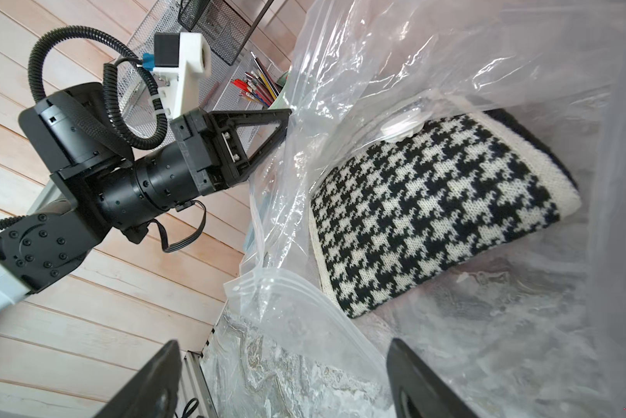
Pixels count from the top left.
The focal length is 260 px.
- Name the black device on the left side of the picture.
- A robot arm with a gripper.
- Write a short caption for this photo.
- A robot gripper handles a clear bag containing a patterned knit.
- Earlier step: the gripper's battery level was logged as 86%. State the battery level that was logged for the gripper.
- The gripper's battery level was logged as 86%.
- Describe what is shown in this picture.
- A black robot arm holds the edge of a clear plastic bag with a folded black and white knitted textile in it, above a marbled surface.
- For my lab report, what is the width of the houndstooth blanket seen at (431,202)? Round it.
- approx. 5 inches
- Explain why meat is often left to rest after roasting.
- Resting helps the meat hold on to its juices when it is cut.
